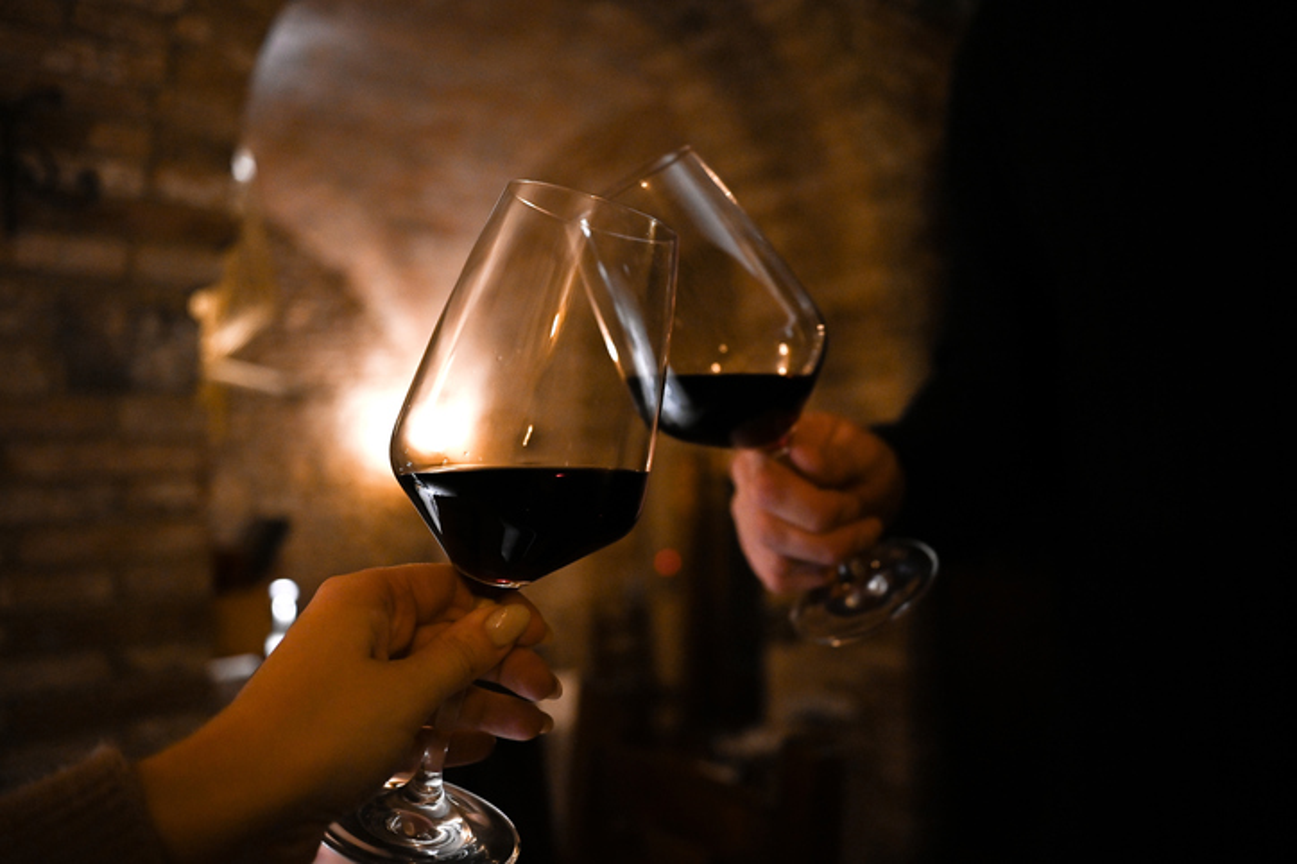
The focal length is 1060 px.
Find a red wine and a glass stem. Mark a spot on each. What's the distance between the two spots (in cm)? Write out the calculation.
Red wine: at (523, 517), depth: about 37.7 cm
Glass stem: at (434, 757), depth: about 36.5 cm
Offset in the image plane: about 8.6 cm
Depth offset = 37.7 - 36.5 = 1.2 cm
Straight-line distance = sqrt(offset in the image plane^2 + depth offset^2) = sqrt(8.6^2 + 1.2^2) = 8.7 cm
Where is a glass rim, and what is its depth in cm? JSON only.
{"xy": [601, 201], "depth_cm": 38.7}
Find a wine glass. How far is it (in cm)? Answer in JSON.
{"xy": [758, 373], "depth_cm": 51.0}
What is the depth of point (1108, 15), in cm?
64.6
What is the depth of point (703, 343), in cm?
50.6
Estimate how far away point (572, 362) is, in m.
0.381
